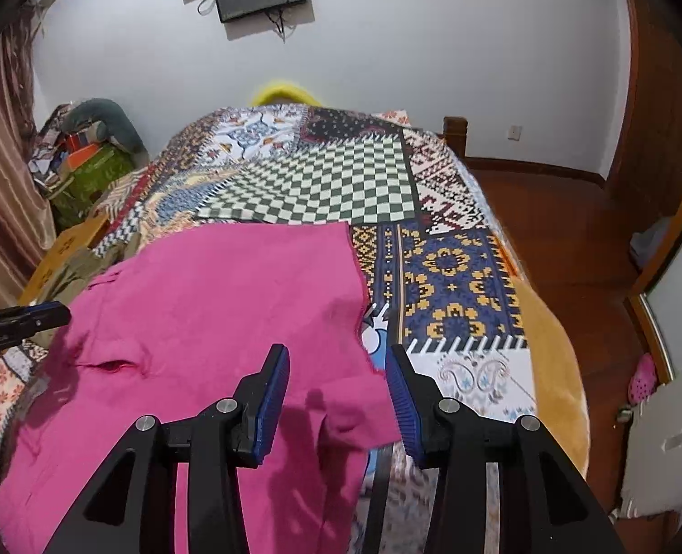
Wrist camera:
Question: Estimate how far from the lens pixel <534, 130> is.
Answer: Approximately 1170 mm.

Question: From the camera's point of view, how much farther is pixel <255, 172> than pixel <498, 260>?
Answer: It's 213 mm deeper.

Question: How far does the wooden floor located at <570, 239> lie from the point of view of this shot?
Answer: It's 1019 mm away.

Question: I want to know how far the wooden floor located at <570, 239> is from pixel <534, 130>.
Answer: My estimate is 685 mm.

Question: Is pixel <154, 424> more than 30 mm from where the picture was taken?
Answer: yes

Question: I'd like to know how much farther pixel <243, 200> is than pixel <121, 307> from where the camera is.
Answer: My estimate is 127 mm.

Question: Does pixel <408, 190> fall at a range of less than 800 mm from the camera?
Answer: yes

